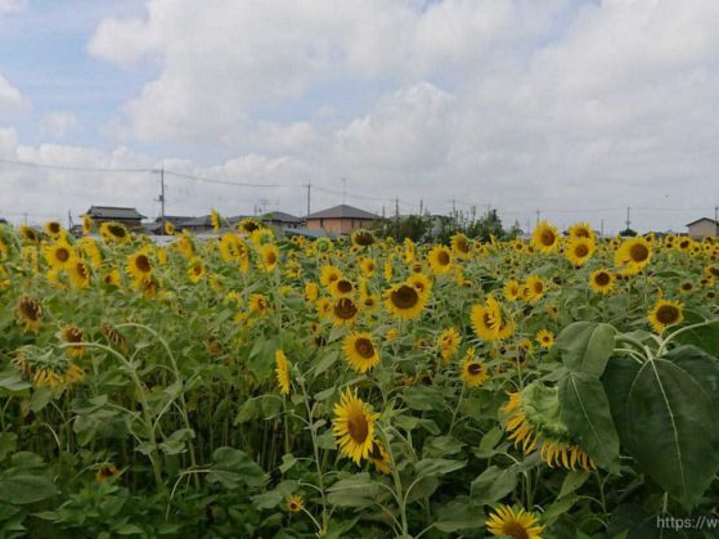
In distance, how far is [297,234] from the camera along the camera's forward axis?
5.97m

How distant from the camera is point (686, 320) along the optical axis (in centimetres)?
124

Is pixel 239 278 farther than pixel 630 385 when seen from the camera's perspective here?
Yes

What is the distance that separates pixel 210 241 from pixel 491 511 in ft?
7.54

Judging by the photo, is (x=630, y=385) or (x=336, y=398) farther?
(x=336, y=398)

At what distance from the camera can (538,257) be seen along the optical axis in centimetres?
397

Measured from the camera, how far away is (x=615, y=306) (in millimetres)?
2674

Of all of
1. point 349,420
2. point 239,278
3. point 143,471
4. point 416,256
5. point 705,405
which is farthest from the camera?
point 416,256

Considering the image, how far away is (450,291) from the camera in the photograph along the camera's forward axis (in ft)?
9.78

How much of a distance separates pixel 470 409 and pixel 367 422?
2.02 feet

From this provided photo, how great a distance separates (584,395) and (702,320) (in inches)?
18.9

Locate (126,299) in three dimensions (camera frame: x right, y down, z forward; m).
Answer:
(-0.83, 0.11, 2.11)

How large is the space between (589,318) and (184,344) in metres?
1.81

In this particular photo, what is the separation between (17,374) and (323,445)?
2.46 feet

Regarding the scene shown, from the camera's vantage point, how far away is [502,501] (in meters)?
1.60

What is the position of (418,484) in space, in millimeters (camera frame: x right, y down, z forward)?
(130, 472, 1292)

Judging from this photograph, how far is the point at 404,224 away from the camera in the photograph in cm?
1967

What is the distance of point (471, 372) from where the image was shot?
1762 mm

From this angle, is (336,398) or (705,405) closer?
(705,405)

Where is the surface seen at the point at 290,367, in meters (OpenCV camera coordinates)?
(-0.19, 0.27, 1.60)

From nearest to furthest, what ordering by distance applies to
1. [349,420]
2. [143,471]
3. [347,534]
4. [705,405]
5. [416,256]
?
[705,405], [349,420], [347,534], [143,471], [416,256]

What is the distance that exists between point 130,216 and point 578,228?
42.3 meters

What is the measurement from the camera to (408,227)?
62.4 feet
